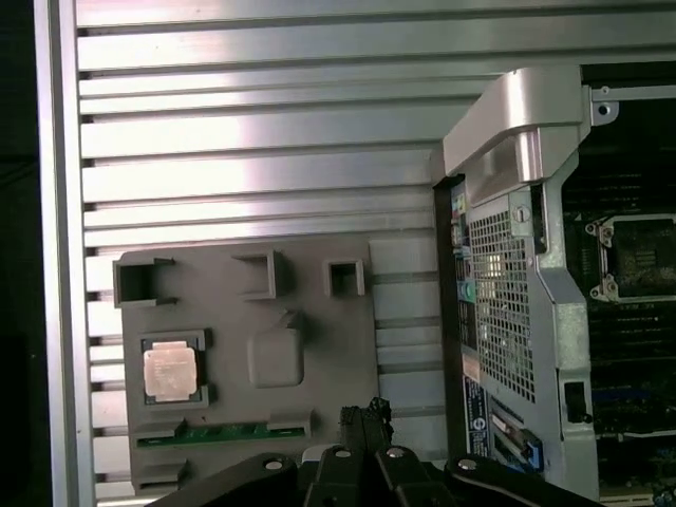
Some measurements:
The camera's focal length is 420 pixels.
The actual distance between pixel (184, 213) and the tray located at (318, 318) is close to 6.0 inches.
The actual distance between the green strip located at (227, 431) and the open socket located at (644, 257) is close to 15.2 inches.
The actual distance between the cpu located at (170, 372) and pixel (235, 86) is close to 10.1 inches.
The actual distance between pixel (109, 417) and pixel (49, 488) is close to 44.7 inches.
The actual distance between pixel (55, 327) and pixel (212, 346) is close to 5.6 inches.
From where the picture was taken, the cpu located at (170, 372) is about 13.6 inches away.
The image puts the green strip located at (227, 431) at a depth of 13.7 inches.
